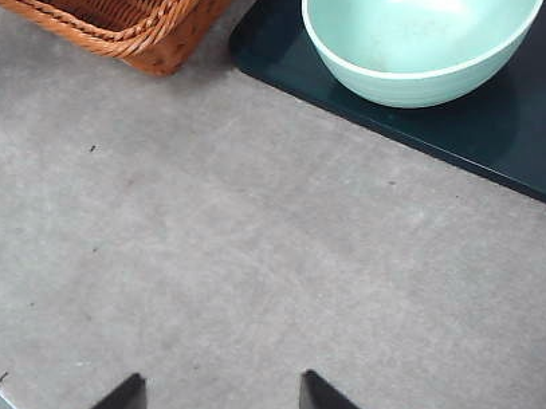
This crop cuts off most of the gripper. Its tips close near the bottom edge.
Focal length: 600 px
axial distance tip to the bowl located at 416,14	28.9 cm
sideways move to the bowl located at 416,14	11.8 cm to the right
